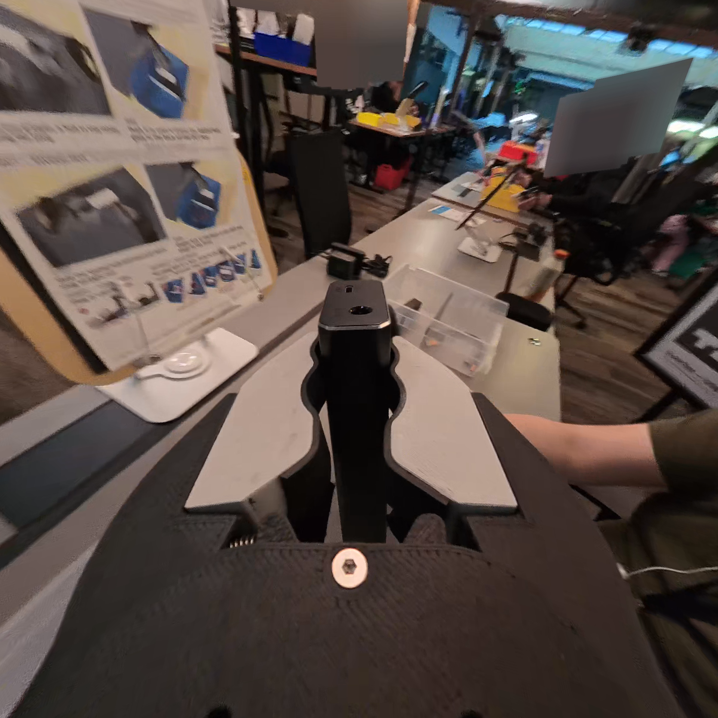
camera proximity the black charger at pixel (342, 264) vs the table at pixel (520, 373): the table
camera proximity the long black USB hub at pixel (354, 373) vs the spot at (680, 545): the long black USB hub at pixel (354, 373)
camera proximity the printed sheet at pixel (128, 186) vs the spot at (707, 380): the printed sheet at pixel (128, 186)
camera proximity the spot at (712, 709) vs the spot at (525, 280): the spot at (712, 709)
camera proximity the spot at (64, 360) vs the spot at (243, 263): the spot at (64, 360)
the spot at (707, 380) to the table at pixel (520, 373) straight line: 42.6cm
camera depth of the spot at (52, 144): 27.0cm
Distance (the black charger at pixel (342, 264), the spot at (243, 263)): 42.2cm
